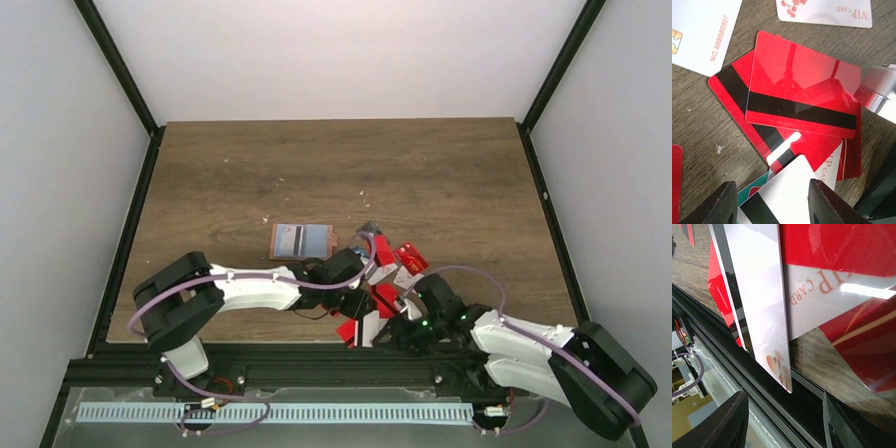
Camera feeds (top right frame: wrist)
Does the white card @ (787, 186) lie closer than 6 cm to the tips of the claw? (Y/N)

Y

